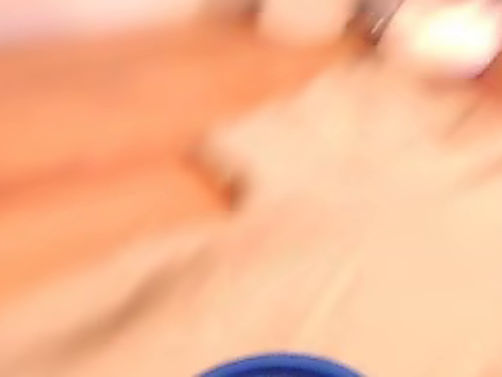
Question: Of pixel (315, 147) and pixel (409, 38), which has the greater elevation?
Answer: Pixel (409, 38)

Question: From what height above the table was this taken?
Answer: About 0.212 m

